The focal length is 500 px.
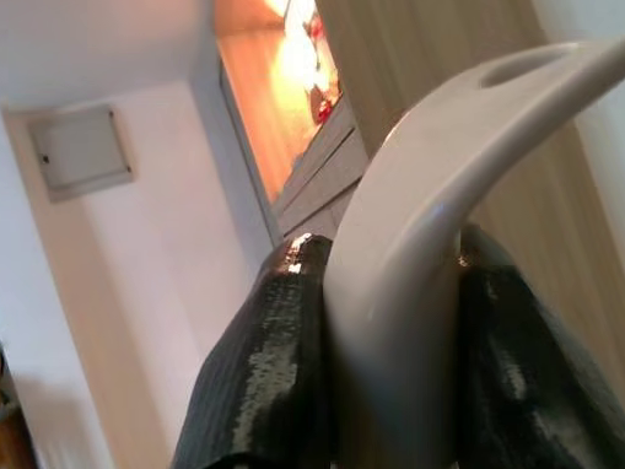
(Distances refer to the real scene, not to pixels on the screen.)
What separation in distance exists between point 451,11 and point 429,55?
0.344 ft

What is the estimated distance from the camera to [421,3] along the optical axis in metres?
0.969

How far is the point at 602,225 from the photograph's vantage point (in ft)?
3.165

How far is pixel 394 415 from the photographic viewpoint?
0.218ft

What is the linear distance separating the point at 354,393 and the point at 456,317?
0.056ft

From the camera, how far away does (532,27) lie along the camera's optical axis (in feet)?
3.306

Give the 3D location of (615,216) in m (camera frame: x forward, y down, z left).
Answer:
(0.964, -0.035, -0.596)

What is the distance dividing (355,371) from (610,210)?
1.080 m

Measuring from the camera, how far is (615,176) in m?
0.953

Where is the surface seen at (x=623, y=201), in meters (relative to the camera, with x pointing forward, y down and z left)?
(0.953, -0.063, -0.604)

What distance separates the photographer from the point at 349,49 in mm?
946

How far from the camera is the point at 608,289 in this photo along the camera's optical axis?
95.4 centimetres

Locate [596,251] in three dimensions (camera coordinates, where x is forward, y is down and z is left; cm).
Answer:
(95.6, 3.3, -55.2)

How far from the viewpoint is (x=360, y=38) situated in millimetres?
949

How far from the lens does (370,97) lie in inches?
37.15
